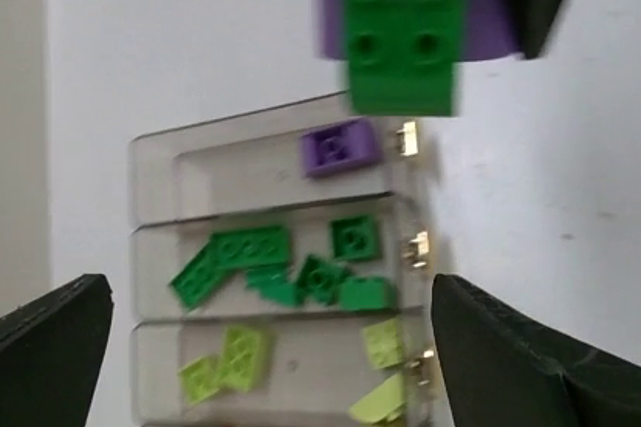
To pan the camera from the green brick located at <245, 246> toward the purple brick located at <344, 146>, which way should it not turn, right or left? left
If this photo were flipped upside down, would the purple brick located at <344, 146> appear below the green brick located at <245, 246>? yes
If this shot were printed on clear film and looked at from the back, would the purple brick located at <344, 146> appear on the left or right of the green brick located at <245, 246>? left
